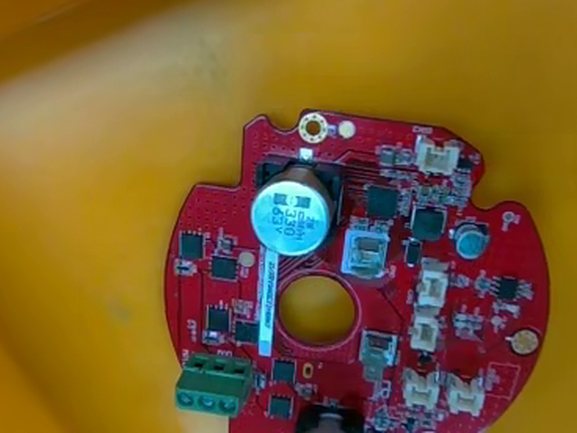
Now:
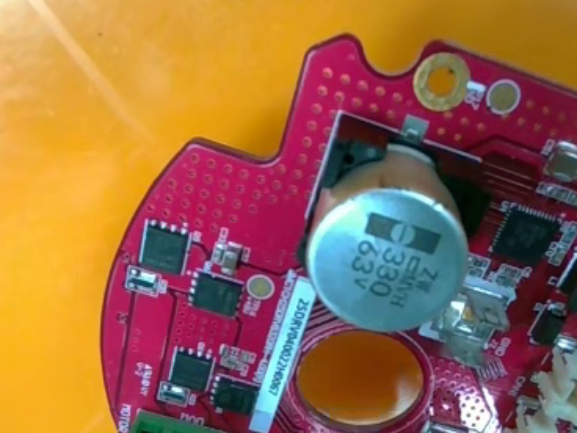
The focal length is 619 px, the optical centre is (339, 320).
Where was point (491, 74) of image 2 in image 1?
moved
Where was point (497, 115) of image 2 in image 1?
moved
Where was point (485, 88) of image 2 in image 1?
moved
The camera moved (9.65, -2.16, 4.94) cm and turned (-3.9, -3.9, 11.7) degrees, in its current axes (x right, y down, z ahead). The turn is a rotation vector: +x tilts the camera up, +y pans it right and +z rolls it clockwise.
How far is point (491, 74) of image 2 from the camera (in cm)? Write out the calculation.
Same point in image 1: it moved, so can't triangulate
Depth ≈ 7.3 cm
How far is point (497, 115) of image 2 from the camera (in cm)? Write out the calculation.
Same point in image 1: it moved, so can't triangulate
Depth ≈ 7.5 cm
